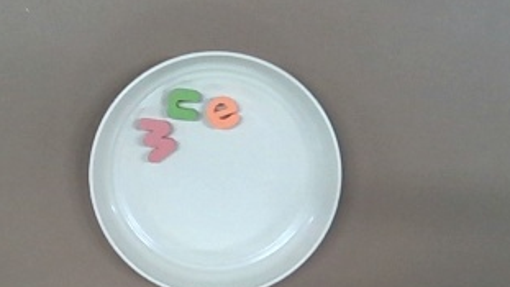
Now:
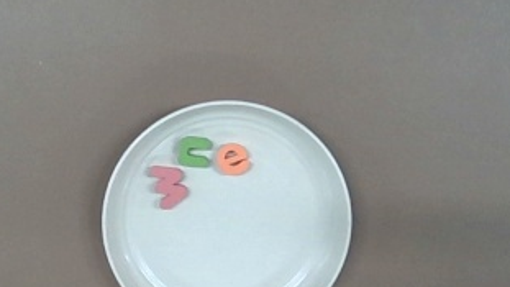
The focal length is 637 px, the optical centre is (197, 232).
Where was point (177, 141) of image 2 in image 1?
[166, 93]
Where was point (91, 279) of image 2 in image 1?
[78, 233]
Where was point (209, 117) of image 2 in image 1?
[198, 68]
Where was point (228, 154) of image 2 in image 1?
[218, 108]
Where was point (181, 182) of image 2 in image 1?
[169, 136]
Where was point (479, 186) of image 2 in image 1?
[473, 144]
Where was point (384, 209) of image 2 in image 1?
[375, 166]
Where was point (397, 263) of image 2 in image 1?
[387, 222]
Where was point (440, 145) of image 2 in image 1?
[434, 101]
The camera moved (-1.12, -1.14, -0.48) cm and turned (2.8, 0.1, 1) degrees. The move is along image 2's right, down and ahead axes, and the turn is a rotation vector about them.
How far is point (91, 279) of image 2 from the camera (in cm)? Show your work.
Match in image 1: (78, 233)
Lens distortion: small
With the camera's turn undone = (78, 233) rotated by (-2.8, -0.1, -1) degrees = (77, 266)
Parallax in x = 77 - 91 = -14 px
Pixels from centre = 77 - 197 = -120 px
Depth = (focal length × move right - pixels from centre × move ahead) / parallax = (637 × (-1.12) - (-120) × (-0.48)) / (-14) = (-713.44 - 57.6) / (-14) = -771.04 / (-14) = 55.1 cm
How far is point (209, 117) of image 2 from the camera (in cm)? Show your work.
Match in image 1: (198, 68)
Lens distortion: small
With the camera's turn undone = (198, 68) rotated by (-2.8, -0.1, -1) degrees = (194, 101)
Parallax in y = 101 - 117 = -16 px
Pixels from centre = 101 - 232 = -131 px
Depth = (focal length × move down - pixels from centre × move ahead) / parallax = (637 × (-1.14) - (-131) × (-0.48)) / (-16) = (-726.18 - 62.88) / (-16) = -789.06 / (-16) = 49.3 cm
